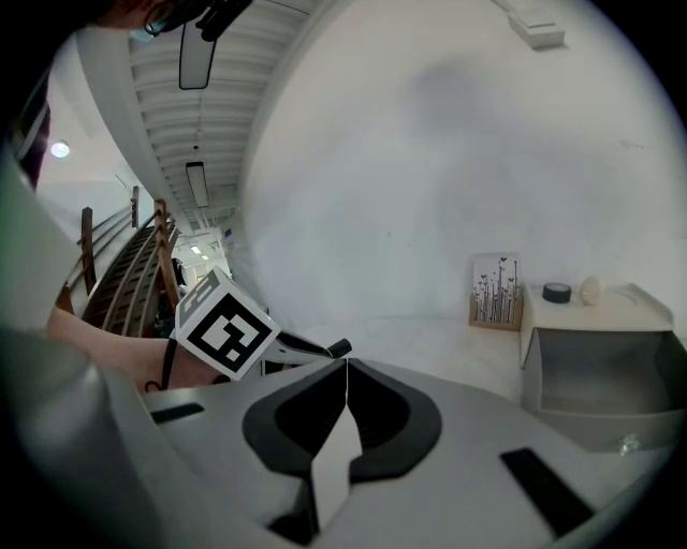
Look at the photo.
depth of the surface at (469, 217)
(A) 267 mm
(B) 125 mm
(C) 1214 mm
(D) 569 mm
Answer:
A
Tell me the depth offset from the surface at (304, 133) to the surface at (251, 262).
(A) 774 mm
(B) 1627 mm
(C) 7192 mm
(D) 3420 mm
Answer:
B
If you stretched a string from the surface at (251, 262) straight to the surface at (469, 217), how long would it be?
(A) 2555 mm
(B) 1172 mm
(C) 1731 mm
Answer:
A
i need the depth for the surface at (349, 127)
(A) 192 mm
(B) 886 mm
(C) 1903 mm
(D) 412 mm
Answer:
D
